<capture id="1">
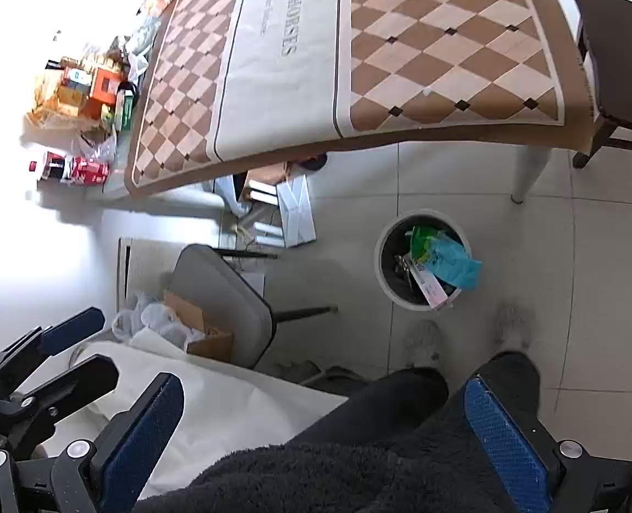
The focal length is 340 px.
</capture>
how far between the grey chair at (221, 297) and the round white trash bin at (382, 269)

440 millimeters.

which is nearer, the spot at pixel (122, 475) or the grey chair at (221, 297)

The spot at pixel (122, 475).

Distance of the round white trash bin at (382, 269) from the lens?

892 millimeters.

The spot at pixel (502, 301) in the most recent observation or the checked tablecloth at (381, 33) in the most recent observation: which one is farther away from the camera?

The spot at pixel (502, 301) in the most recent observation.

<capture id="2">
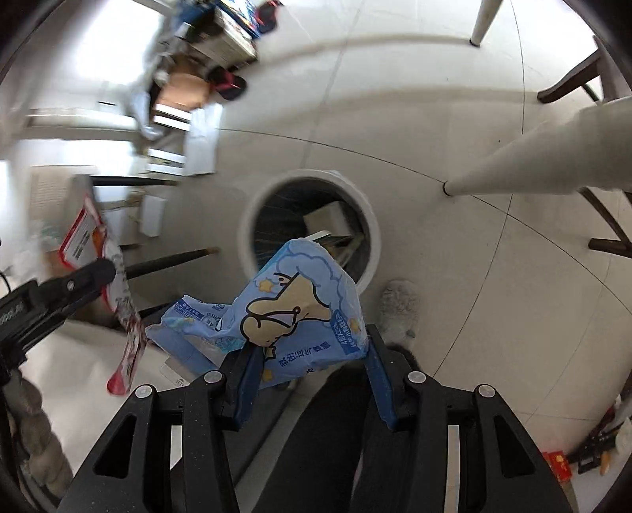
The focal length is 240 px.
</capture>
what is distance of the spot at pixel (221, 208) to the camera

715 millimeters.

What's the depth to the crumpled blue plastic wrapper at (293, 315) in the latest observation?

94 millimeters.

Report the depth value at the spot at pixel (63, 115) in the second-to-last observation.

688 millimeters.

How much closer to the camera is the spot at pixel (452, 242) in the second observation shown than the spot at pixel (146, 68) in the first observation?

198 millimeters.

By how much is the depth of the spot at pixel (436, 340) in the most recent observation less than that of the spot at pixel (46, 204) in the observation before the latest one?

170 millimeters.

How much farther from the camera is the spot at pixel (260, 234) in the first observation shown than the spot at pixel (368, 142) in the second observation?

757 millimeters.

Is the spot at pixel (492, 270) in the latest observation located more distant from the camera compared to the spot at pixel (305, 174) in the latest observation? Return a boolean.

True

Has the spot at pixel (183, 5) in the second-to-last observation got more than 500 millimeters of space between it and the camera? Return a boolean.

True

